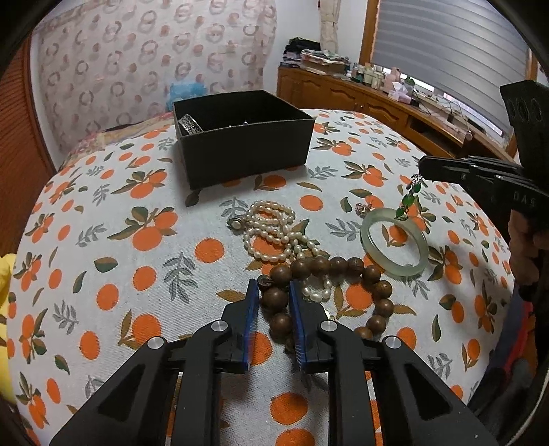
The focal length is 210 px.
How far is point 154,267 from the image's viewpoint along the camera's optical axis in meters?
0.132

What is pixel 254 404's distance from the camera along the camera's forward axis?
0.282 ft

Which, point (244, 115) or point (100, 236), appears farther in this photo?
point (244, 115)

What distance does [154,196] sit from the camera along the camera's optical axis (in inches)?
6.99

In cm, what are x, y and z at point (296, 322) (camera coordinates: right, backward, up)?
(1.0, -8.5, -3.8)

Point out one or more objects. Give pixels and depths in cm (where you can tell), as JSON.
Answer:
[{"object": "open black box", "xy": [240, 144], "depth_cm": 17.1}, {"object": "pearl necklace", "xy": [270, 230]}, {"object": "orange-print tablecloth", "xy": [102, 213], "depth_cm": 15.8}, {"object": "silver bangle", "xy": [190, 124]}, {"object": "pale jade bangle", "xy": [394, 242]}, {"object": "brown wooden bead bracelet", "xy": [372, 274]}]

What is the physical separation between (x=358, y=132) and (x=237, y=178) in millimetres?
250

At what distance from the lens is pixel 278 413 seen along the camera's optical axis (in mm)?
83

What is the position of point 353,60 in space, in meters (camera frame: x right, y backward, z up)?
(0.744, -1.381, 1.631)

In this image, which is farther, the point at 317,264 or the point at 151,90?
the point at 151,90

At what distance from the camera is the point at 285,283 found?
12.1 cm

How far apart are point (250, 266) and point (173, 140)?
223 mm

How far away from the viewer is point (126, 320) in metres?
0.105

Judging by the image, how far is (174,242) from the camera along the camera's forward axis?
0.486 feet

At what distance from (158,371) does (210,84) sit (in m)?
2.200

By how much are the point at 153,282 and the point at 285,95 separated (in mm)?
2322

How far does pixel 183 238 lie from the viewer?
0.495ft

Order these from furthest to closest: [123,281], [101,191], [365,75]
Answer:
1. [365,75]
2. [101,191]
3. [123,281]
